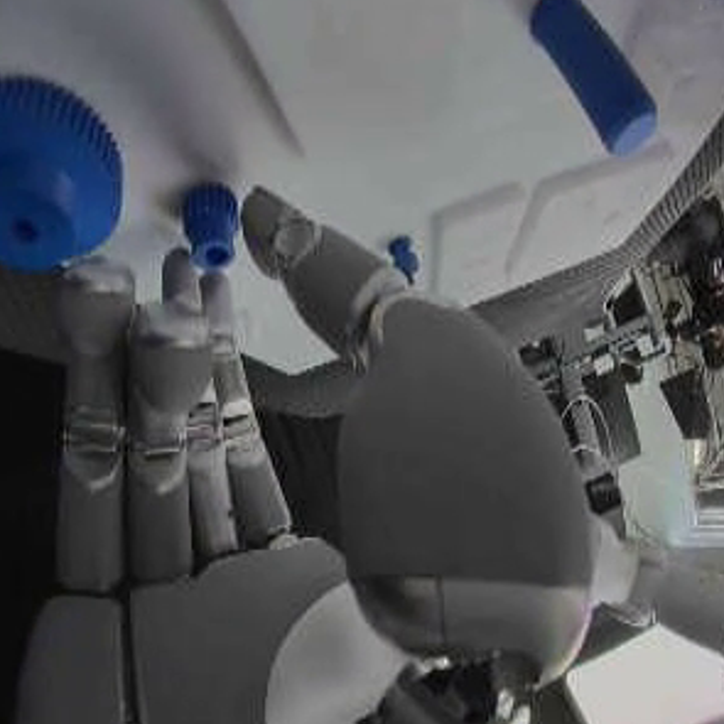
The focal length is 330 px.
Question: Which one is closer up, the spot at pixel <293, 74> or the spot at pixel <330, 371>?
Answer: The closer one is the spot at pixel <293, 74>.

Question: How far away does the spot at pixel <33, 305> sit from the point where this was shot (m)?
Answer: Somewhere near 0.115 metres.

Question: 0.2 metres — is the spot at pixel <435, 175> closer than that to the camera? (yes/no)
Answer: Yes

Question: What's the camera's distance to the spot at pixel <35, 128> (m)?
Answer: Its depth is about 0.047 metres.

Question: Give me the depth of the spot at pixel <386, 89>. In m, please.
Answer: Maybe 0.087 metres.

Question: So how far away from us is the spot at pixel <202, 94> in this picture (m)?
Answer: About 0.075 metres.

